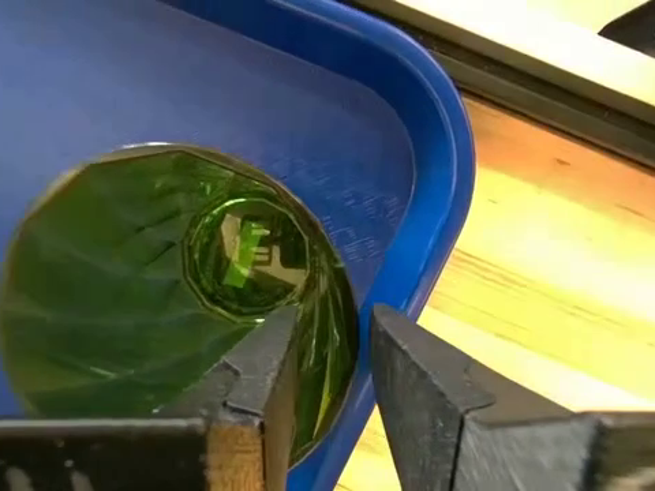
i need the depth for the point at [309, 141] It's roughly 8.2 inches from the lens.
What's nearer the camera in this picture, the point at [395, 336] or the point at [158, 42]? It looks like the point at [395, 336] is nearer.
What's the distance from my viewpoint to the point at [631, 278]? 8.6 inches from the camera.
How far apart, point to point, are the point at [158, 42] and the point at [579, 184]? Best guess: 8.1 inches.
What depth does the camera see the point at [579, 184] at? 8.3 inches.
